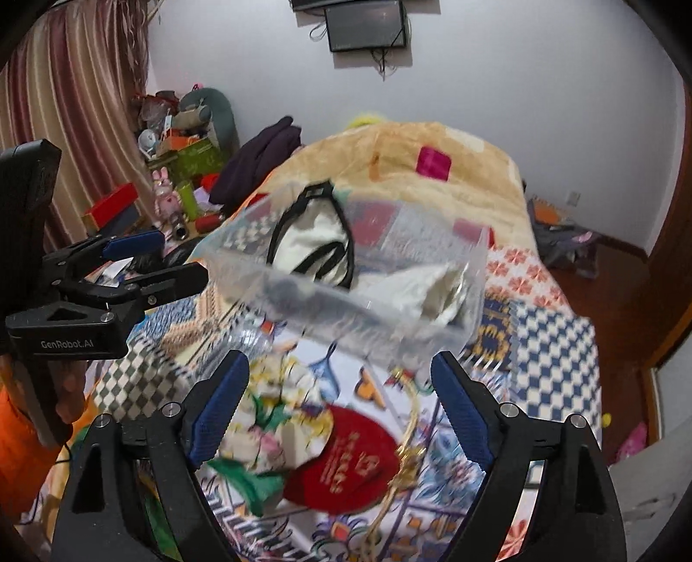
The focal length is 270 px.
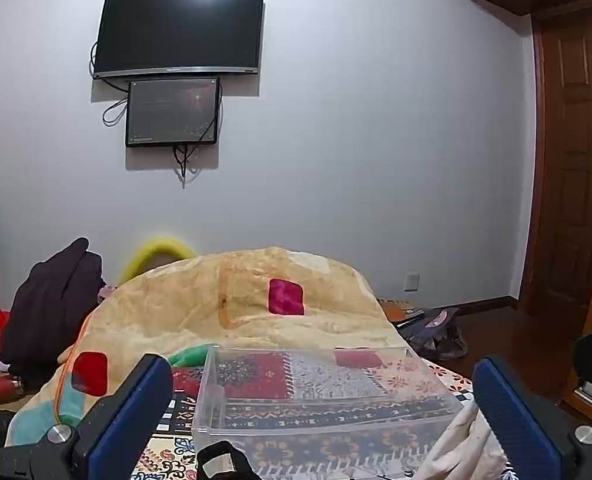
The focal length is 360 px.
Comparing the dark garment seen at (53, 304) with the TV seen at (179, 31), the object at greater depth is the TV.
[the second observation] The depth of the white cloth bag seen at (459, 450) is two hundred sixty-three millimetres.
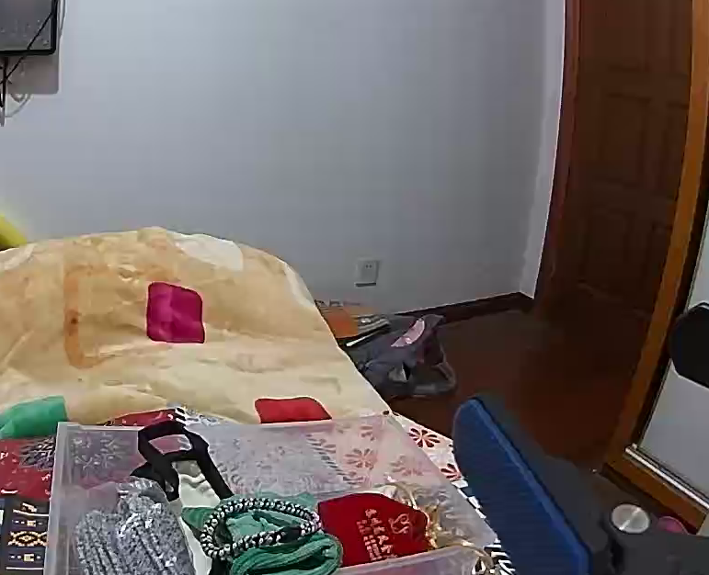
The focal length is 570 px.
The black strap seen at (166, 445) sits three hundred forty-six millimetres from the camera.
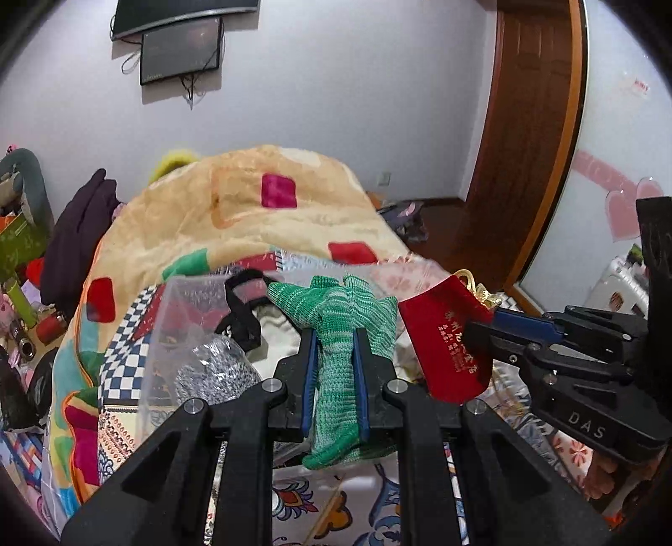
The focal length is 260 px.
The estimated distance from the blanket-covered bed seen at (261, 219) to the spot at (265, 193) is eighty-five millimetres.
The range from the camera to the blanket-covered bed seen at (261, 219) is five hundred two millimetres.
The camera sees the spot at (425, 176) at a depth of one thousand eight hundred nineteen millimetres.
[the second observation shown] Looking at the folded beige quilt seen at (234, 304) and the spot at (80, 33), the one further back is the spot at (80, 33).
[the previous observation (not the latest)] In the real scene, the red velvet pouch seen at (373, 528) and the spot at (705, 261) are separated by one thousand two hundred six millimetres, point to point.
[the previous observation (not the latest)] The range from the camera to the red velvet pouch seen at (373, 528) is three hundred thirty-eight millimetres.
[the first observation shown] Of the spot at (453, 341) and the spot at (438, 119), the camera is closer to the spot at (453, 341).
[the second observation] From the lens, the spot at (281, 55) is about one thousand five hundred fifteen millimetres away.
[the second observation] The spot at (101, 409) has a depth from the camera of seventy-five millimetres.
